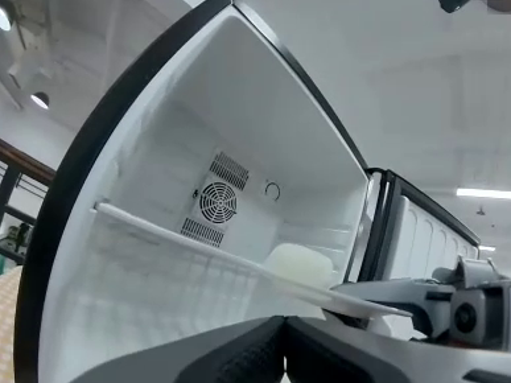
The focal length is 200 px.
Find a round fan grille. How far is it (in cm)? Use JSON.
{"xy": [217, 201], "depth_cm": 38.6}
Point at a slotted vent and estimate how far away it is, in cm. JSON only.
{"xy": [223, 167], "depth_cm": 39.5}
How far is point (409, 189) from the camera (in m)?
0.364
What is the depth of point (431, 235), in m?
0.385
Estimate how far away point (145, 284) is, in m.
0.307
